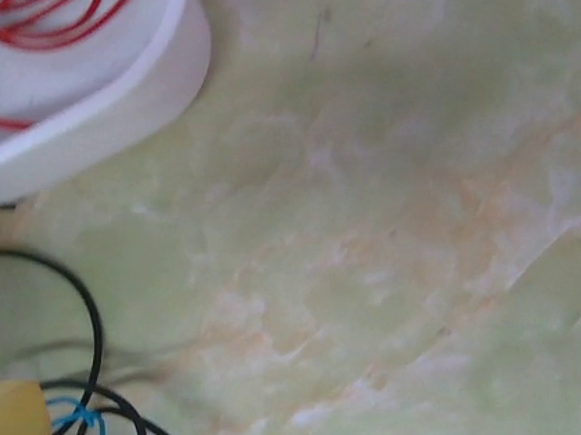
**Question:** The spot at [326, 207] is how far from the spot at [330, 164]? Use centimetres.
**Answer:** 1.8

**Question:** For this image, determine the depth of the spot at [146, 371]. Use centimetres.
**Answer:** 22.6

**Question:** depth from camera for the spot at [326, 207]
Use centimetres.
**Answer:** 22.0

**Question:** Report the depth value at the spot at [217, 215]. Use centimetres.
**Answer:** 22.9

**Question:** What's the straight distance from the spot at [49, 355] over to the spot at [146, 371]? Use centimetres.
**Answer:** 4.5

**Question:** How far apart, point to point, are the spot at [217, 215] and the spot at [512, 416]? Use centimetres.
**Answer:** 13.8

